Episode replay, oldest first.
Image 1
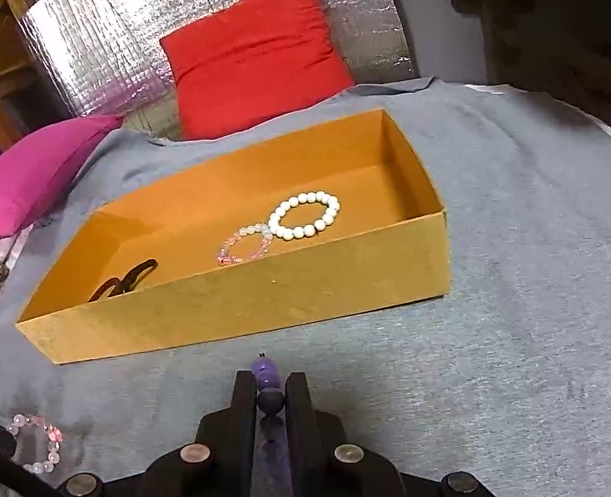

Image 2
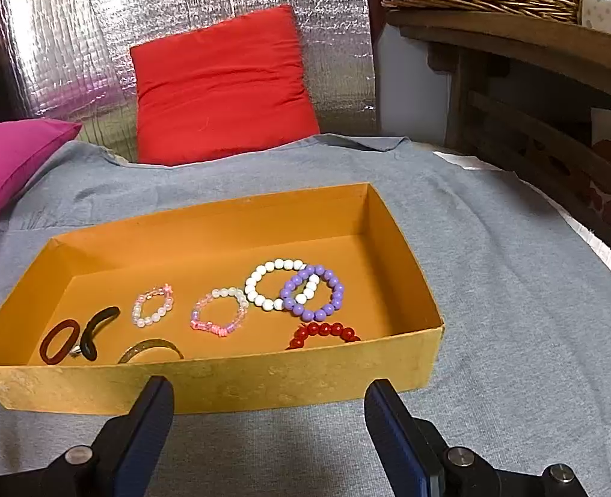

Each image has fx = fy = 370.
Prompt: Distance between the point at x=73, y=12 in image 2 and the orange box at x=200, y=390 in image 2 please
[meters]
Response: 1.008m.

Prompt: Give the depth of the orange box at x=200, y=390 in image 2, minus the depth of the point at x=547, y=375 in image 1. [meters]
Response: 0.055m.

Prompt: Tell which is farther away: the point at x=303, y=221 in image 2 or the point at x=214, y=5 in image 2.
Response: The point at x=214, y=5 in image 2.

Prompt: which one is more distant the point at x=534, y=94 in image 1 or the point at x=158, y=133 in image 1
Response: The point at x=158, y=133 in image 1.

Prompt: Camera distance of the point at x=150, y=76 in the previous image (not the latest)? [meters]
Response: 0.903m.

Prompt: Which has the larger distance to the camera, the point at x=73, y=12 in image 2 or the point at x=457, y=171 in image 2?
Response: The point at x=73, y=12 in image 2.

